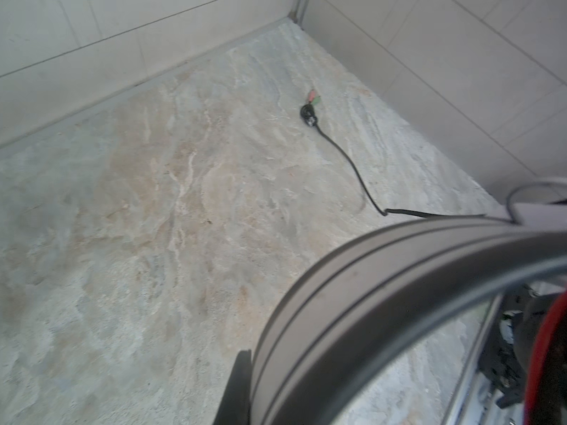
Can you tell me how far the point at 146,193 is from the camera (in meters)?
0.355

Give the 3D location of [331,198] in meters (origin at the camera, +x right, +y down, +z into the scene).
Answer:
(0.086, -0.023, 0.463)

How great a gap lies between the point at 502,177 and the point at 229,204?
0.649 meters

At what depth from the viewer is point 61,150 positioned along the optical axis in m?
0.339

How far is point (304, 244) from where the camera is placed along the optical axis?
0.407 metres

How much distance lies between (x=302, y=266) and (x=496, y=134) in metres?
0.539

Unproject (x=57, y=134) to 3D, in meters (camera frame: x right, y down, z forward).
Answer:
(-0.368, -0.121, 0.348)

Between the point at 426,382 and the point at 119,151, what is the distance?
23.37 inches

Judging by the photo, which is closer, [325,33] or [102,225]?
[102,225]

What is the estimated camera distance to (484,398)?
1.285ft

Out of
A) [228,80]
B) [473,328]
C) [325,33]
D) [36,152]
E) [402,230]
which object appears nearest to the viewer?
[402,230]

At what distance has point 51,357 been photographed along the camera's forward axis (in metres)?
0.240

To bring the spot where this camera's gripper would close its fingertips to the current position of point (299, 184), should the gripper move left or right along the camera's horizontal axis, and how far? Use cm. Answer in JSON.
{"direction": "right", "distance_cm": 4.0}

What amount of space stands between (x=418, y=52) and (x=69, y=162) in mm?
737

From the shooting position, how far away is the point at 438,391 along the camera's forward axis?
37.7 centimetres

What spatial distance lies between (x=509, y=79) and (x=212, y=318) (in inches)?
27.43

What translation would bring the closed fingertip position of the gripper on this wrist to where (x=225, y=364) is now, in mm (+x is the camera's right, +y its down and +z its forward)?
(-64, 133, 208)

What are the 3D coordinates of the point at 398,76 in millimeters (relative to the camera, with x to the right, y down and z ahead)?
(278, -314, 654)

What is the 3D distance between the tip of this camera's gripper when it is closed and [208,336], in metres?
0.253

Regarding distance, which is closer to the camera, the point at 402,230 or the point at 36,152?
the point at 402,230

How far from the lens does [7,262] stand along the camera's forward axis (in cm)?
26.0

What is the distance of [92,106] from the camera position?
1.276 ft

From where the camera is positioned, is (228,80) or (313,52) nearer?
(228,80)

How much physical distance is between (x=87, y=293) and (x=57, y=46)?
34.0cm

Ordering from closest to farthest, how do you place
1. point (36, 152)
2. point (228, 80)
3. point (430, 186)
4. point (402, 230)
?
1. point (402, 230)
2. point (36, 152)
3. point (228, 80)
4. point (430, 186)

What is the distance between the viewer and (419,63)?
61.5 centimetres

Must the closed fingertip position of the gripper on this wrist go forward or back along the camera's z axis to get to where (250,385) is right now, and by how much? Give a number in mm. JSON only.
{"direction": "back", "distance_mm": 21}
